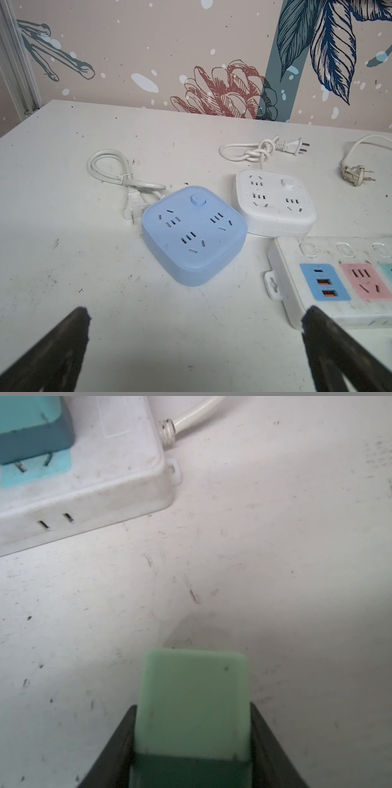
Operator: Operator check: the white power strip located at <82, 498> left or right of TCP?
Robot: left
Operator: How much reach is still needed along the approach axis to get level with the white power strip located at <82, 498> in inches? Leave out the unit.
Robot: 2.0
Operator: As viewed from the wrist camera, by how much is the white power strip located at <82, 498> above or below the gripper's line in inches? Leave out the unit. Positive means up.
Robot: 3.0
